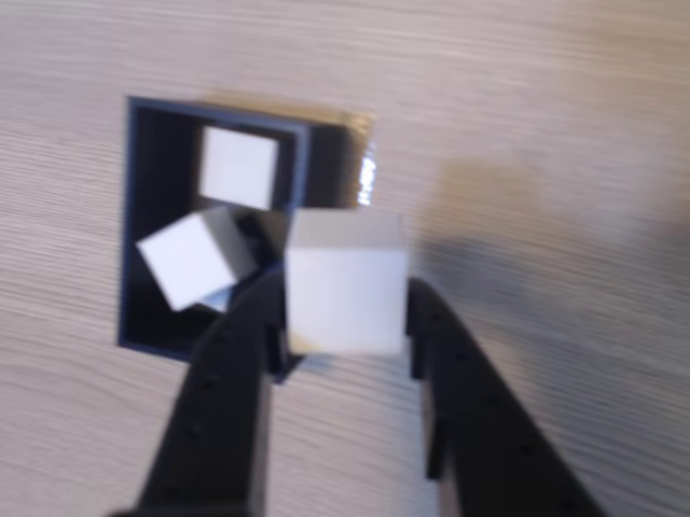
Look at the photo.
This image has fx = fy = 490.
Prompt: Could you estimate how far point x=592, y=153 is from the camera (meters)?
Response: About 0.169 m.

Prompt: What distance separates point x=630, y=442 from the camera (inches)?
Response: About 6.9 in.

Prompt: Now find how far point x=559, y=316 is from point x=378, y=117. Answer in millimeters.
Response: About 106 mm.

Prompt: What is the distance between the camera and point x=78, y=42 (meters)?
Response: About 0.193 m.

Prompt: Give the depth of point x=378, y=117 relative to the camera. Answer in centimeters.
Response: About 18.3 cm.

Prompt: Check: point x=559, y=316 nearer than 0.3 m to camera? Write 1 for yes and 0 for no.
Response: 1

